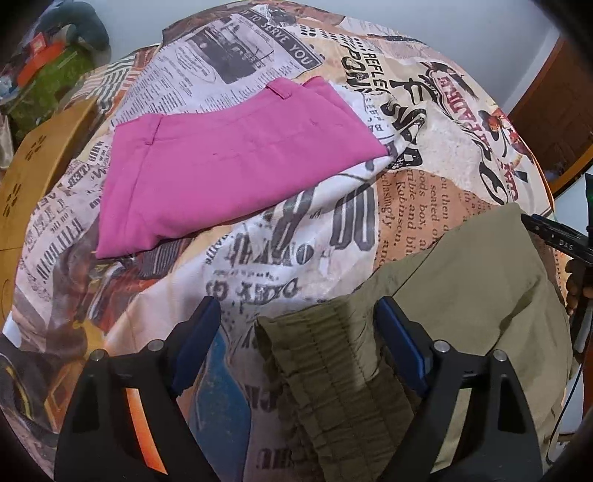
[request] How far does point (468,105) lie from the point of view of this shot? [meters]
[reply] Roughly 0.259 m
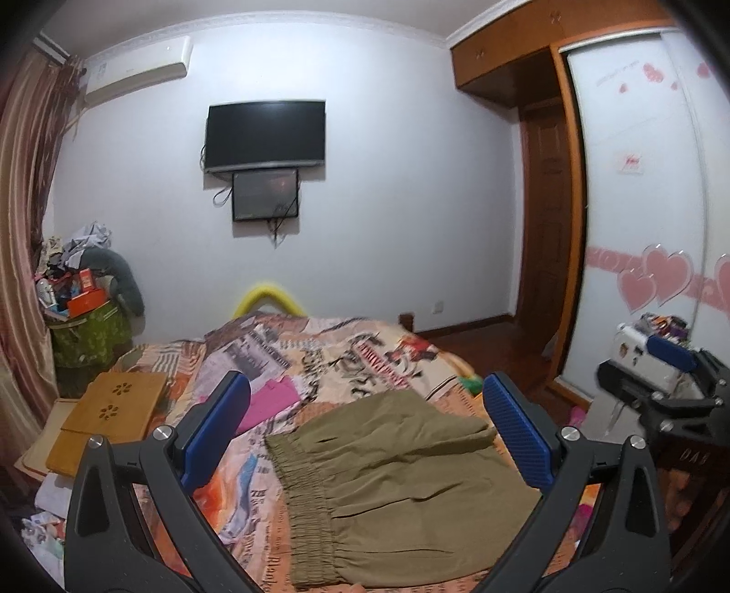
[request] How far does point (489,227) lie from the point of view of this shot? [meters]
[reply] Roughly 2.157 m
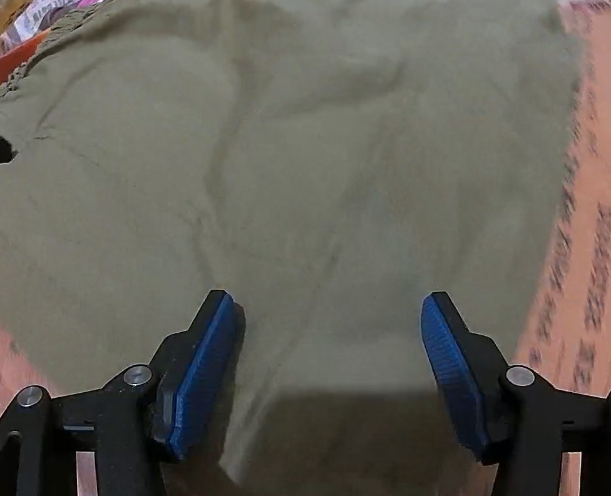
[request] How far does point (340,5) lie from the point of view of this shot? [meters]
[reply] Roughly 0.179 m
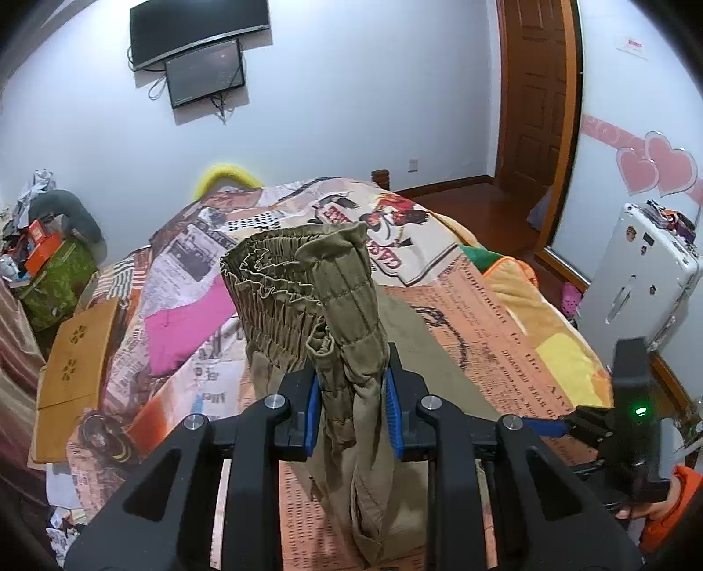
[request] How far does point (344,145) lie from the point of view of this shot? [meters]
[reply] Roughly 1.509 m
